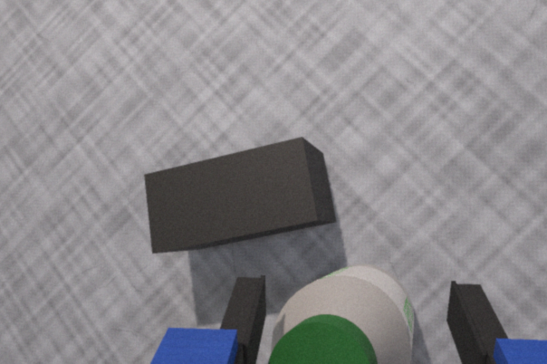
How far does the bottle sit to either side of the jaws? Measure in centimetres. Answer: Approximately 0.4 cm left.
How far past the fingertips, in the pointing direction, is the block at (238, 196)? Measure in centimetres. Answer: The block at (238, 196): 5.6 cm.
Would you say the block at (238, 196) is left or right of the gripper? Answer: Left for the block at (238, 196).
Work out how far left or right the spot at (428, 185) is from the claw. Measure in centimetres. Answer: Maybe 4.0 cm right.
